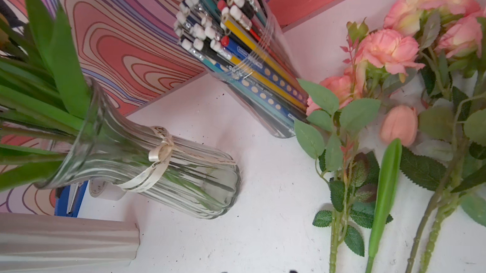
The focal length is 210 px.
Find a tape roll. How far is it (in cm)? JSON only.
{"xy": [103, 189], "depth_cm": 47.4}
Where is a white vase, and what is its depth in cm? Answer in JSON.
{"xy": [16, 244], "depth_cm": 28.6}
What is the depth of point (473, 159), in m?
0.18
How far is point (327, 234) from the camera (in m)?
0.26
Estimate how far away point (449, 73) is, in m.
0.23
